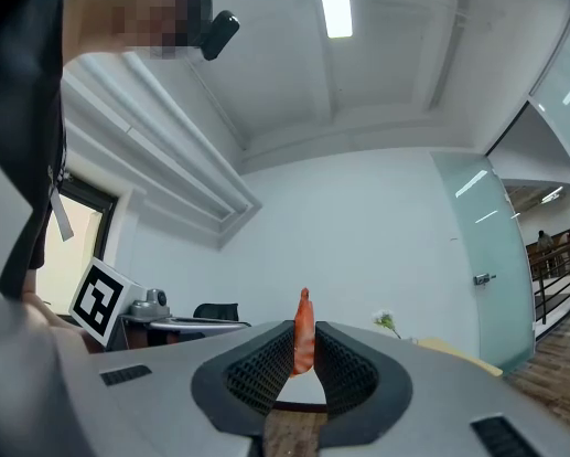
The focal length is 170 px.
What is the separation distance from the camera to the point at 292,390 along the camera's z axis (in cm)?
108.1

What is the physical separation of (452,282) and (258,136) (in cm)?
296.6

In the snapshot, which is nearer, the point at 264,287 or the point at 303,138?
the point at 264,287

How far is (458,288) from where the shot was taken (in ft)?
2.908

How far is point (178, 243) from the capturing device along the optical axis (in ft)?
4.529

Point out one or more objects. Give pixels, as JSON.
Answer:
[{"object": "orange shrimp", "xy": [302, 337]}]

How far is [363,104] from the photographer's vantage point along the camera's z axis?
192.3 centimetres

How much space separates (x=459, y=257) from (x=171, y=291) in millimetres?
2488

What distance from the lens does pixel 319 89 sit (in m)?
1.630

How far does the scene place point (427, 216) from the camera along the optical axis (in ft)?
3.872

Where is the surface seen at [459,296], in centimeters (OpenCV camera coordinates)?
(143.4, 54.3, 86.2)

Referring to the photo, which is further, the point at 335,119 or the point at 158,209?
the point at 335,119

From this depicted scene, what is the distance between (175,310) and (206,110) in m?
2.077

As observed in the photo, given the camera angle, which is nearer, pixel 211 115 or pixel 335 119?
pixel 211 115

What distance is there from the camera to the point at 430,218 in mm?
1166

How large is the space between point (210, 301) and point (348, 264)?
4.703 ft

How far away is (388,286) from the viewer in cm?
113.1

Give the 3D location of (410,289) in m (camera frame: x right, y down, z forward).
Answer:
(1.007, 0.486, 1.053)
